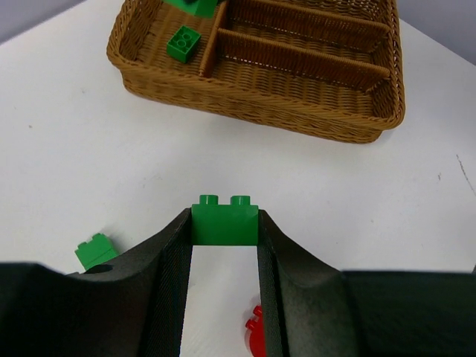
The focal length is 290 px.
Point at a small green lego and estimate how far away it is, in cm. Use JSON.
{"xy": [226, 220], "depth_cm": 13.5}
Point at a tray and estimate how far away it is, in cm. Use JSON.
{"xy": [319, 123], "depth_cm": 38.8}
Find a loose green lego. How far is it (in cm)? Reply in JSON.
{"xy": [95, 251], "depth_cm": 29.2}
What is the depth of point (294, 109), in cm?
36.3
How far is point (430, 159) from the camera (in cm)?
42.8
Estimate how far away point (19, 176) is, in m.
0.341
